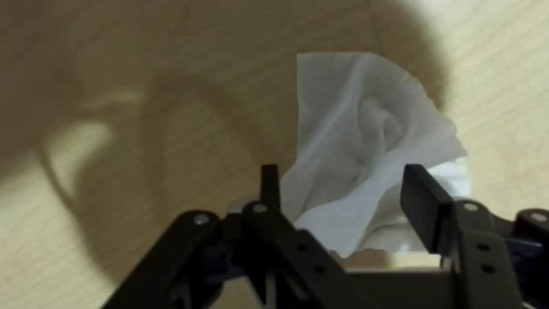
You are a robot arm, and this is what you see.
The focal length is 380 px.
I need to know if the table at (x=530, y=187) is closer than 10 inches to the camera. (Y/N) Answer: Y
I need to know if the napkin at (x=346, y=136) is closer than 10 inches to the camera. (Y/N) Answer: Y
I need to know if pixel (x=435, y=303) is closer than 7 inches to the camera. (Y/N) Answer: Y
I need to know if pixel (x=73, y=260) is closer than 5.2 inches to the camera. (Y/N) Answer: N
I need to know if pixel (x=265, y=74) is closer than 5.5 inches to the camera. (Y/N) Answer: N
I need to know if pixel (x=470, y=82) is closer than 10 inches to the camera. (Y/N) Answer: Y
